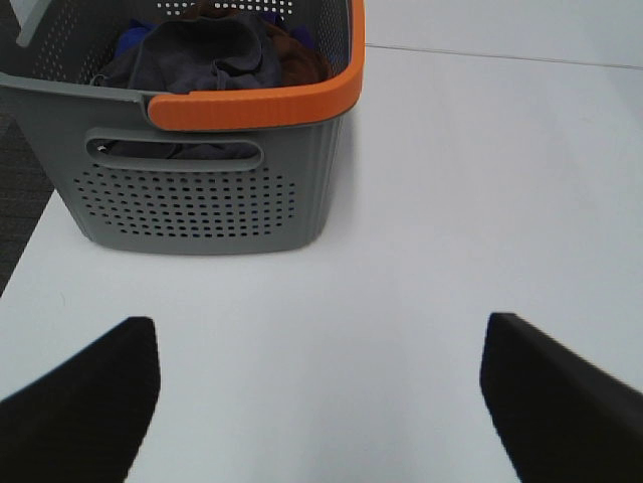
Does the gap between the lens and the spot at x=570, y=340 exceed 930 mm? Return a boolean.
false
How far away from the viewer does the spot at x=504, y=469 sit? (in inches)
14.3 in
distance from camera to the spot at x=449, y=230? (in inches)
19.6 in
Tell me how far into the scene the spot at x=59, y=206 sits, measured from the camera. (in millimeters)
484 mm
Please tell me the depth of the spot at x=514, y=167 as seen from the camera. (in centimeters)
56.4 cm
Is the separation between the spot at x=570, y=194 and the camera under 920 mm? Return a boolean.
true
